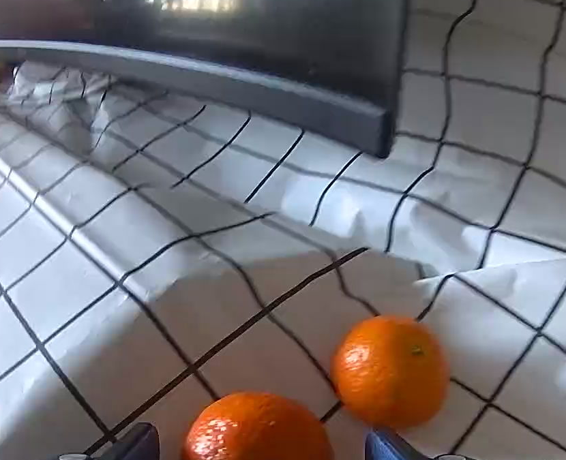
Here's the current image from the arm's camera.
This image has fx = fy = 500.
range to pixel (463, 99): 232mm.
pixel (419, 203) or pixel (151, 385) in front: Pixel (151, 385).
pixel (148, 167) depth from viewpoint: 323mm.
